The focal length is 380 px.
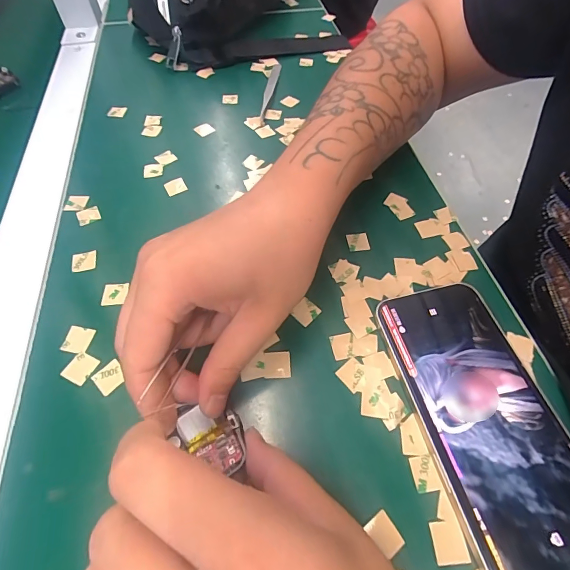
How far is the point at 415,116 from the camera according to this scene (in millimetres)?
272

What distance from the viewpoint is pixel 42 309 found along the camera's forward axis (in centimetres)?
25.1

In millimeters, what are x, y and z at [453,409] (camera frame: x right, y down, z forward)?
(90, 64, 211)

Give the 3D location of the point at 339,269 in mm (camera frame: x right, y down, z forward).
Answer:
(38, -13, 263)

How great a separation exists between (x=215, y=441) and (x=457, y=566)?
0.12 m

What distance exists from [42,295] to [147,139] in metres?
0.16

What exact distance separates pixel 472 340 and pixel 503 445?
55mm

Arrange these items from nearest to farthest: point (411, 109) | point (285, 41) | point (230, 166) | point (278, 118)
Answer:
point (411, 109), point (230, 166), point (278, 118), point (285, 41)

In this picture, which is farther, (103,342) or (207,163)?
(207,163)

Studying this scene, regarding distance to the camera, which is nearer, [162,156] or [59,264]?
[59,264]

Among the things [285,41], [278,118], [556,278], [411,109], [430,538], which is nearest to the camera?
[430,538]

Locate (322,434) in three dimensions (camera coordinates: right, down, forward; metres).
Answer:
(0.020, 0.076, 0.215)

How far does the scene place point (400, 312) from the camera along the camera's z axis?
9.45 inches

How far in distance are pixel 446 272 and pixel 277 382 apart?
0.447 feet

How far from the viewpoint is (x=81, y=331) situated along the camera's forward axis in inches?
9.57

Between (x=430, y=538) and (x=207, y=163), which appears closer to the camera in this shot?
(x=430, y=538)

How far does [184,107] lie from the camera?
1.187 ft

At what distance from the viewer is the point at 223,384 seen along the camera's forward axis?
7.86 inches

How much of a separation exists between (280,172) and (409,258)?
0.12 meters

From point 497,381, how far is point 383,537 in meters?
0.10

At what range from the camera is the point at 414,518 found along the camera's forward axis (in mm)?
196

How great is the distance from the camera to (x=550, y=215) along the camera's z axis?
229 mm

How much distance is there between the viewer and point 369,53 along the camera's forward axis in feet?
0.84
